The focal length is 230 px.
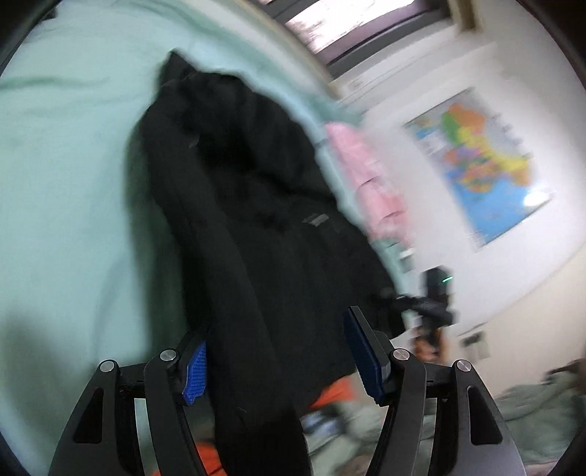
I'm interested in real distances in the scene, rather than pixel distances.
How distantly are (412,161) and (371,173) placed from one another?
1.413 feet

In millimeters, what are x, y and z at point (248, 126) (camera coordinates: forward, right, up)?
(266, -55, 162)

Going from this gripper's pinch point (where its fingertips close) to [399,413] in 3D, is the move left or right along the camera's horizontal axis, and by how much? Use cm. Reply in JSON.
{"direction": "right", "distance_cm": 3.0}

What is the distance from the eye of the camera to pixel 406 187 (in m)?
1.232

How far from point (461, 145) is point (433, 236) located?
614 millimetres

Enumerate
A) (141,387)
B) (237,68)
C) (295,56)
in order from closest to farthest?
(141,387)
(237,68)
(295,56)

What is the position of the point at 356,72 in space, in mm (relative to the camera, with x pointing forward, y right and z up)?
(1125, 442, 1177)

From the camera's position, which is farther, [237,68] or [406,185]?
[406,185]

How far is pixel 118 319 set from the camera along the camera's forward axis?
12.4 cm

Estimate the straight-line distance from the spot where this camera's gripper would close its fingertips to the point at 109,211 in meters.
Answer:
0.164

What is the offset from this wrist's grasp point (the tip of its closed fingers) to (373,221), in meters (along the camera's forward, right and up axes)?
(0.802, 0.361, 0.152)

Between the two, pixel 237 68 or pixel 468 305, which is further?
pixel 468 305

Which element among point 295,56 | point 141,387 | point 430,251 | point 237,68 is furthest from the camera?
point 430,251

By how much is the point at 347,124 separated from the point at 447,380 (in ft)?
4.625

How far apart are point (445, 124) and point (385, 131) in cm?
42.3

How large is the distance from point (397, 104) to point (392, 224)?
2.951ft

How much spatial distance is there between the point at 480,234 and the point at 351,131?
96.5cm

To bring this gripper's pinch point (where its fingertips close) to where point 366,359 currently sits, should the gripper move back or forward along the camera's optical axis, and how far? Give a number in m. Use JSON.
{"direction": "back", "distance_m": 0.053}

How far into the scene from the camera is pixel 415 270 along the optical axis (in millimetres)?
1207

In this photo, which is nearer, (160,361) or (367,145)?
(160,361)

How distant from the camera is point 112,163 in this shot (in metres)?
0.156

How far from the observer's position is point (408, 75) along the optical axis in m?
1.007

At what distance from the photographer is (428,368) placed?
0.215ft

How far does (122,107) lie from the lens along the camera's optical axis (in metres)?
0.182

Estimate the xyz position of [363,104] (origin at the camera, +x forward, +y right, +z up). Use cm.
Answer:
(122.3, 48.9, 95.5)

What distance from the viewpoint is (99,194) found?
0.452 feet

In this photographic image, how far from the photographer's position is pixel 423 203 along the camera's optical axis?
1.172 metres
